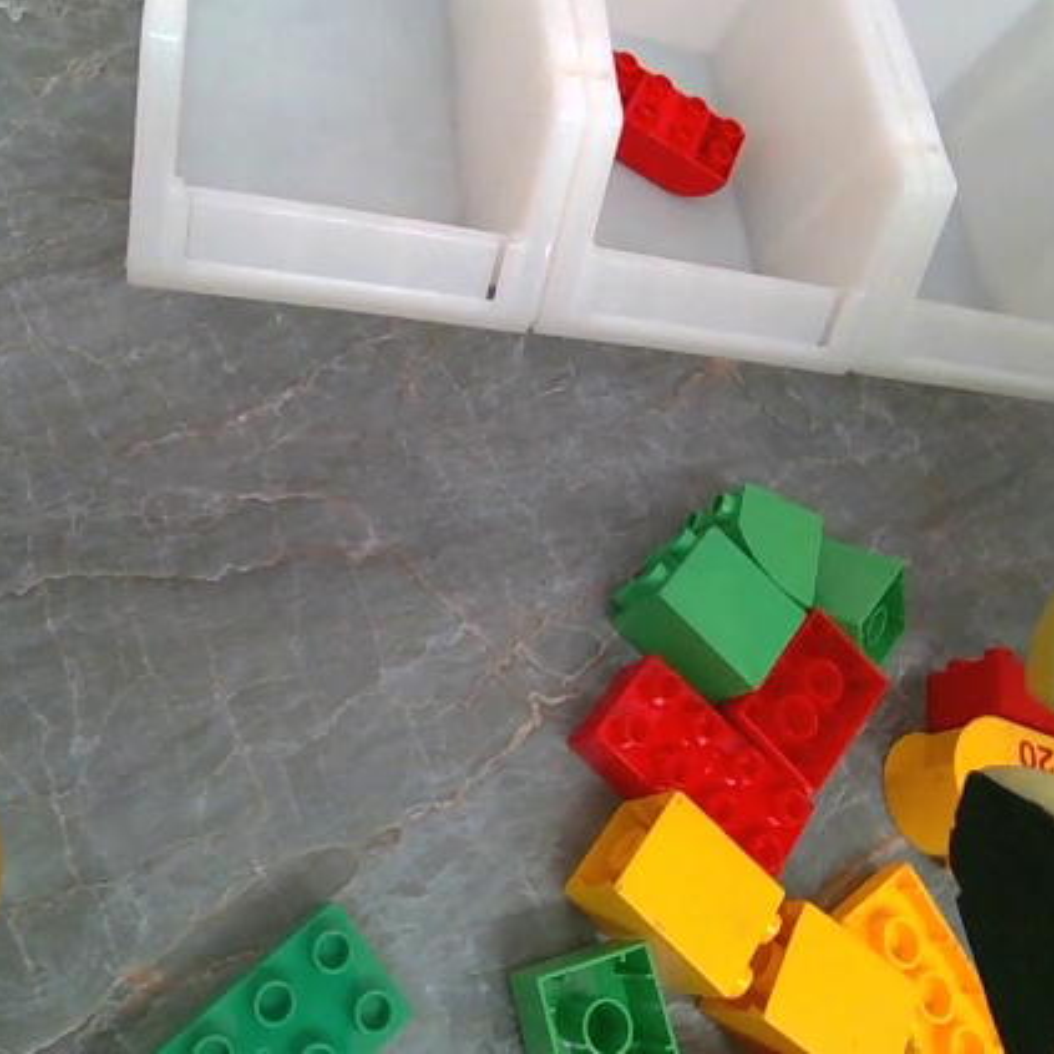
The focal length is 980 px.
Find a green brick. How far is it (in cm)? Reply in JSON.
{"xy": [591, 1002], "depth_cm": 23.5}
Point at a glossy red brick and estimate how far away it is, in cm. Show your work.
Pixel: (811, 706)
Edge pixels: (776, 666), (854, 739)
Span in the image = sqrt((854 - 776)**2 + (739 - 666)**2) = 107 px
True span ~ 3.1 cm
Distance = focal length * true span / span in the image = 980 * 3.1 / 107 = 28.4 cm
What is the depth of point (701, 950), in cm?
23.9
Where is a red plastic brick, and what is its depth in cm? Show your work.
Pixel: (683, 145)
Edge pixels: (638, 170), (684, 96)
Span in the image = sqrt((684 - 638)**2 + (170 - 96)**2) = 87 px
True span ~ 3.5 cm
Distance = focal length * true span / span in the image = 980 * 3.5 / 87 = 39.4 cm
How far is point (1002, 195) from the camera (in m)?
0.422
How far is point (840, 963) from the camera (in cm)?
24.9
